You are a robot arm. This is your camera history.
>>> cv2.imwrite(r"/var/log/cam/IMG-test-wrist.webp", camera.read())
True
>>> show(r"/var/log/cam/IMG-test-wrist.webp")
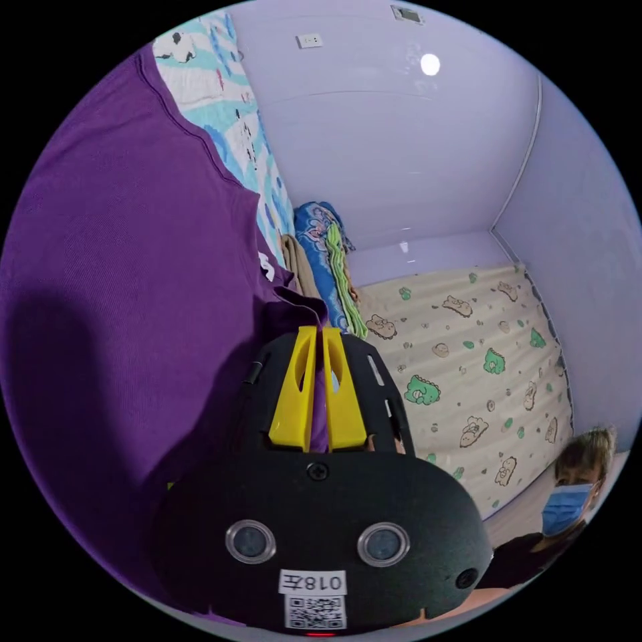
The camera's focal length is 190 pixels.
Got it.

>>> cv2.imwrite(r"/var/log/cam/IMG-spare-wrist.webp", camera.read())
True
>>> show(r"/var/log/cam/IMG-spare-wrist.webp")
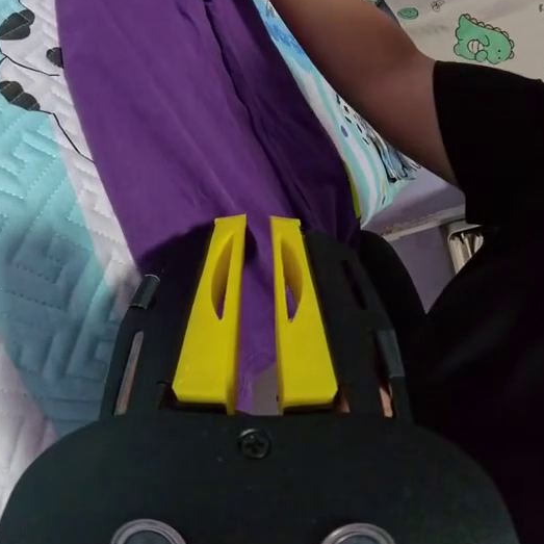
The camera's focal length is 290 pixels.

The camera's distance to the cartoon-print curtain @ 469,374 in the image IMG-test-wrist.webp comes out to 0.995 m.
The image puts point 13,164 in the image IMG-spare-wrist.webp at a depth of 0.097 m.
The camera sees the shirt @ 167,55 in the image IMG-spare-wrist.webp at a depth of 0.172 m.
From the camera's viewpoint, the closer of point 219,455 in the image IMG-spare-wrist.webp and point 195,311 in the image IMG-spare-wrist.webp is point 219,455 in the image IMG-spare-wrist.webp.
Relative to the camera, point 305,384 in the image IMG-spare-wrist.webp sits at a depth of 0.069 m.
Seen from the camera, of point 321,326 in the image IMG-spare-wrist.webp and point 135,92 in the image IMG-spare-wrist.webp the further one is point 135,92 in the image IMG-spare-wrist.webp.
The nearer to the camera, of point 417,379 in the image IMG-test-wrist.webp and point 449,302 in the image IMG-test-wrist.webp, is point 417,379 in the image IMG-test-wrist.webp.
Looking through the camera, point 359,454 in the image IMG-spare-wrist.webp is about 0.051 m away.
